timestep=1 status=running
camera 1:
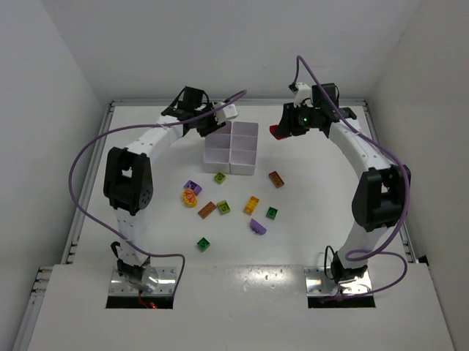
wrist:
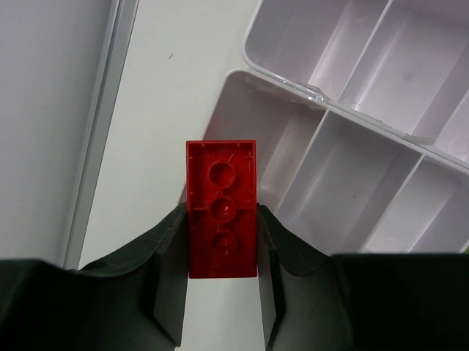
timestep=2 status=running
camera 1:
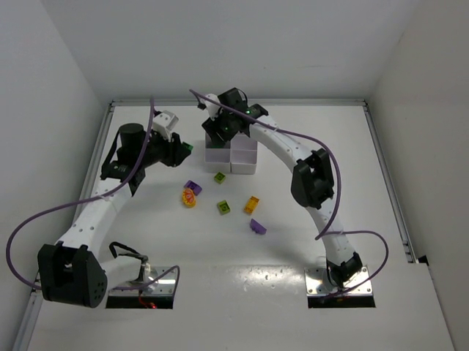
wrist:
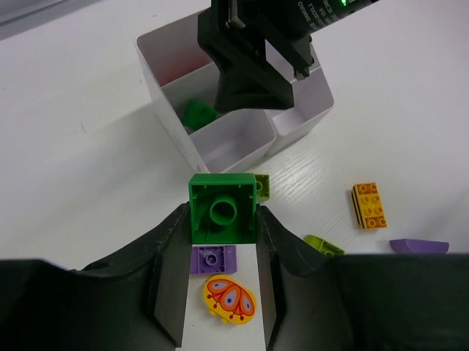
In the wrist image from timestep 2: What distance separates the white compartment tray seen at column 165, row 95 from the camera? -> 285 mm
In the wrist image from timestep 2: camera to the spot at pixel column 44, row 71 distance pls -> 392 mm
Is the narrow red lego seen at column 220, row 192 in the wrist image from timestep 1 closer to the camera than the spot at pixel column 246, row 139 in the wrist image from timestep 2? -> Yes
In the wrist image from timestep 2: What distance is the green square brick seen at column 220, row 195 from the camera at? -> 145 mm
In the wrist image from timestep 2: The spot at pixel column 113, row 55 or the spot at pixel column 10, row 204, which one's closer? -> The spot at pixel column 10, row 204
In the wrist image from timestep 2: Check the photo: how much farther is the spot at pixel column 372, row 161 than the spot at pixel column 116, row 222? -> 80 mm
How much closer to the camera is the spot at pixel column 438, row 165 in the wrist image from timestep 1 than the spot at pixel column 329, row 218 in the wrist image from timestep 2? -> 174 mm
